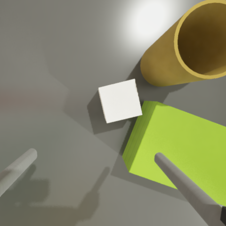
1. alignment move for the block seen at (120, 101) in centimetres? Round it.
The alignment correction needed for the block seen at (120, 101) in the end effector's frame is 3 centimeters right and 5 centimeters up.
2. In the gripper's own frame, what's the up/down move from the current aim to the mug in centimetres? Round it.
Viewed through the wrist-mounted camera, the mug is displaced vertically from the gripper's boresight by 12 centimeters up.
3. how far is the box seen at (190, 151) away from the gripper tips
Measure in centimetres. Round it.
Measured from the fingertips, the box seen at (190, 151) is 13 centimeters away.
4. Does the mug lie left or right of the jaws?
Horizontally, the mug is offset from the gripper to the right.
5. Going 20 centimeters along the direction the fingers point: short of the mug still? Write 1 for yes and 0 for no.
0
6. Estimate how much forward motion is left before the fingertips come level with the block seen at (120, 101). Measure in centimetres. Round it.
Along the gripper's pointing direction, the block seen at (120, 101) lies ahead of the fingertips by 6 centimeters.
